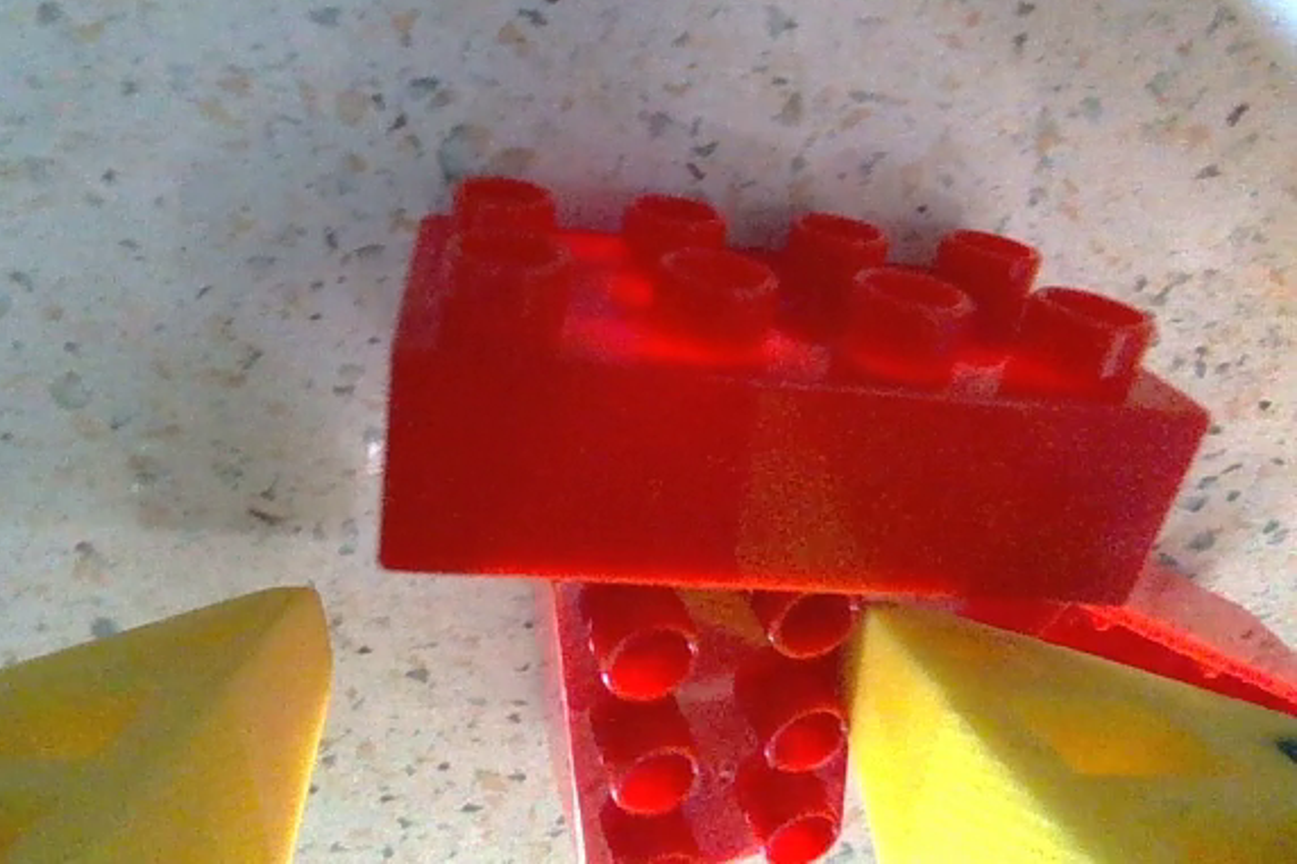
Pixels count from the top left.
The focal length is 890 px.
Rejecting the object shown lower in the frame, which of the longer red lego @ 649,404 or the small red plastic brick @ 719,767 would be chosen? The longer red lego
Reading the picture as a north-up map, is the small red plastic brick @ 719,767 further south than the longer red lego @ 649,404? Yes
